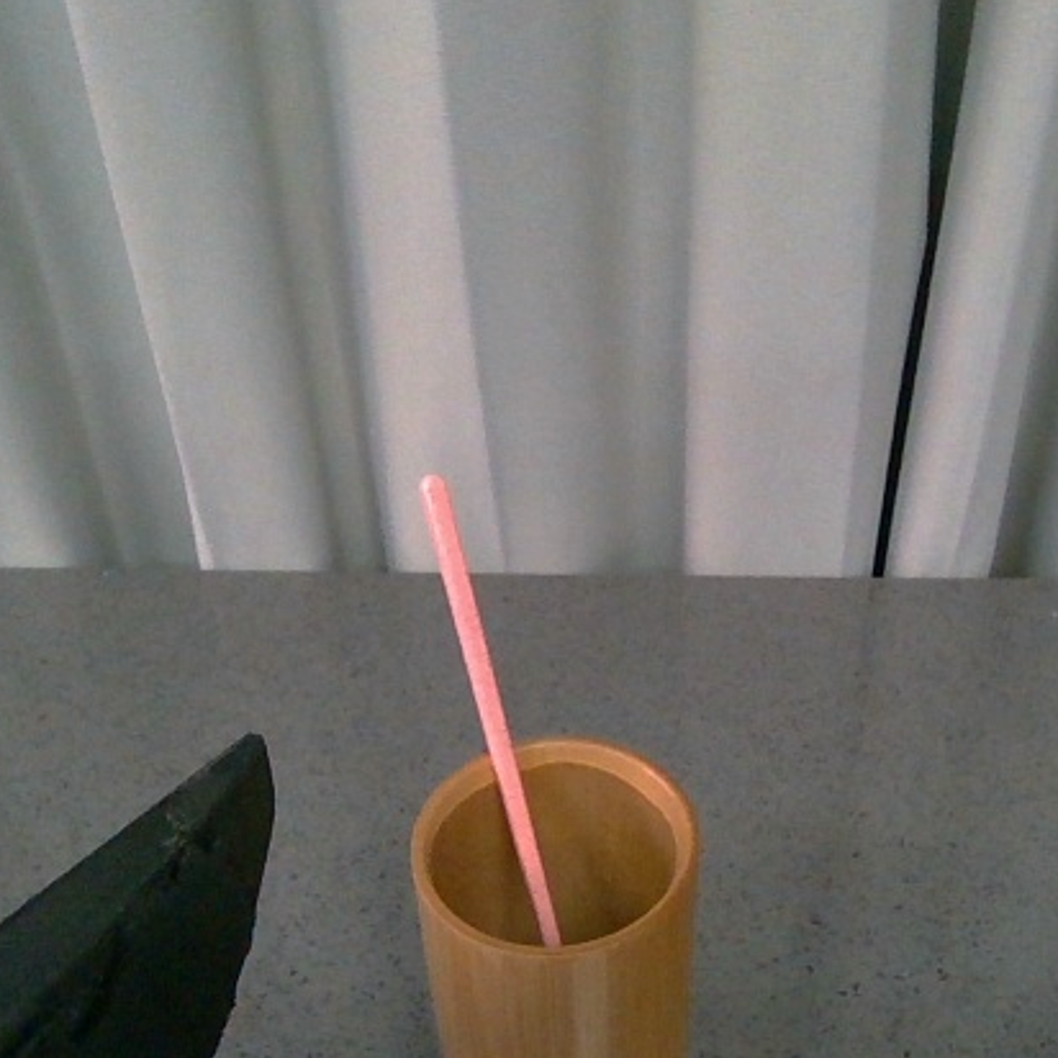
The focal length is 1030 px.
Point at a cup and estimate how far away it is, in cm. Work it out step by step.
Pixel: (566, 1038)
Endpoints: (424, 939), (692, 939)
Size in the image = 692 - 424 = 268 px
Real size ≈ 7.3 cm
Depth = focal length × real size / size in the image = 1030 × 7.3 / 268 = 28.1 cm
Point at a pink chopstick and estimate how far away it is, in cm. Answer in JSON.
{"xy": [440, 509], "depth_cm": 30.6}
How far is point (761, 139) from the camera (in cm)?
51.8
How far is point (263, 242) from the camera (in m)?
0.57
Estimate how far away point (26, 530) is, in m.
0.66
